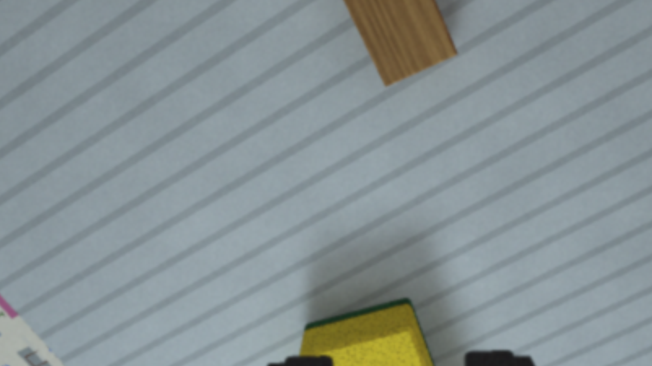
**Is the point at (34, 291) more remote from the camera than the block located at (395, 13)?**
yes

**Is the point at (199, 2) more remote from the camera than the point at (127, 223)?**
no

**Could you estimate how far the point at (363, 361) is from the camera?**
about 15.0 inches

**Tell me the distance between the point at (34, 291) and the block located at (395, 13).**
about 11.1 inches

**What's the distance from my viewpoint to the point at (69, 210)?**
about 15.5 inches

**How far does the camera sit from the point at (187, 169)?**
about 14.8 inches

